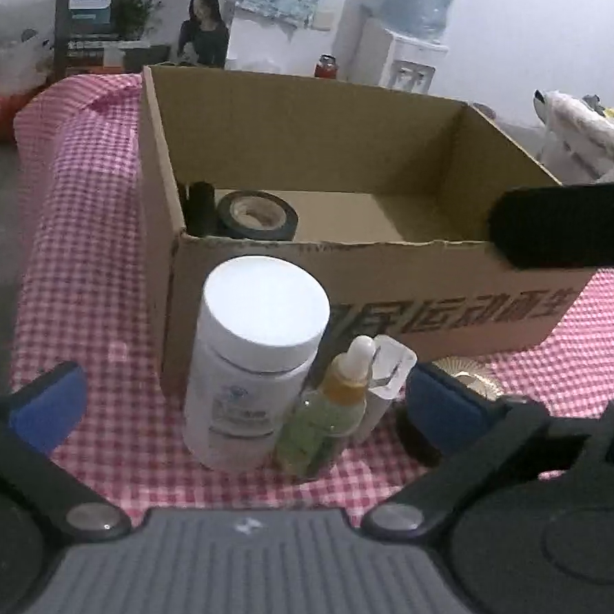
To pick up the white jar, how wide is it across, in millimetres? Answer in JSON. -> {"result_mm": 48}
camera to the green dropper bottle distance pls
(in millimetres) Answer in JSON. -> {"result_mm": 222}
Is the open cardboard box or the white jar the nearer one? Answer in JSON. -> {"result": "white jar"}
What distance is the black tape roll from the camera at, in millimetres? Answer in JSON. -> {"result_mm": 421}
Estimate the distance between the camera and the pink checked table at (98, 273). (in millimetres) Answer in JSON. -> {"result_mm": 346}
